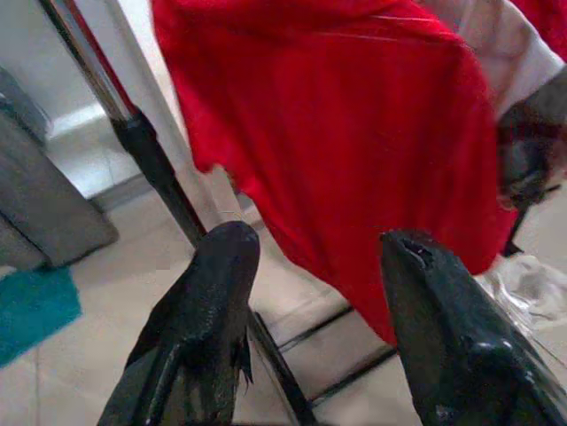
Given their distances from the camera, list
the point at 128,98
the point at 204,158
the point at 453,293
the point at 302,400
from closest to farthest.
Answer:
1. the point at 453,293
2. the point at 128,98
3. the point at 204,158
4. the point at 302,400

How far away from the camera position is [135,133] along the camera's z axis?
12.88 inches

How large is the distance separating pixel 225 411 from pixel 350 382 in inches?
32.60

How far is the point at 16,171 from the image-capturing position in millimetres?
903

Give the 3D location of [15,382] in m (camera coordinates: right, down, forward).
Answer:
(-0.695, 0.436, 0.920)

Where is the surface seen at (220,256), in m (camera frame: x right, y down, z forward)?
(-0.014, 0.009, 0.076)

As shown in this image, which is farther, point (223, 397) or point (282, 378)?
point (282, 378)

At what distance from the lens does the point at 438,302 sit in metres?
0.066

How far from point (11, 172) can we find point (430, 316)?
3.621ft

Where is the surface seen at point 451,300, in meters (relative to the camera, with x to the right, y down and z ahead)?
(0.030, 0.016, 0.065)

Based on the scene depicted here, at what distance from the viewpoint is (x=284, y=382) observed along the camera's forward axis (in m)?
0.825

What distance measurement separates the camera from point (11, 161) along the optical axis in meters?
0.885

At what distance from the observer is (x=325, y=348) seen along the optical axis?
88.0cm

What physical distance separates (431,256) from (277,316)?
922mm

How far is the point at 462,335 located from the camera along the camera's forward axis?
59mm

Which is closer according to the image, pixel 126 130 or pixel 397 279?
pixel 397 279

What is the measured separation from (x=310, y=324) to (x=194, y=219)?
60.5 cm

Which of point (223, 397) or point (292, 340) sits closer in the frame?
point (223, 397)

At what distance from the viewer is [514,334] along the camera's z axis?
2.37 inches

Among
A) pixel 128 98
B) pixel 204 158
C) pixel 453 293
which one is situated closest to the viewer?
pixel 453 293

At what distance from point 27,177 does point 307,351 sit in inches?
33.22

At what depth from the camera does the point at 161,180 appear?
14.60 inches
